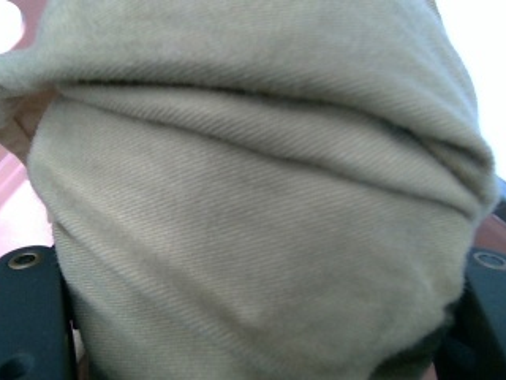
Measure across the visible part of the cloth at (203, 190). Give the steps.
Physical size ≈ 9.2 cm
Edge pixels: (37, 190), (495, 190)
Size in pixels = 495 − 37 = 458 px
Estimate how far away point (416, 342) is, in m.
0.067
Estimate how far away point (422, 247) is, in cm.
6.2
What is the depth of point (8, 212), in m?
0.216
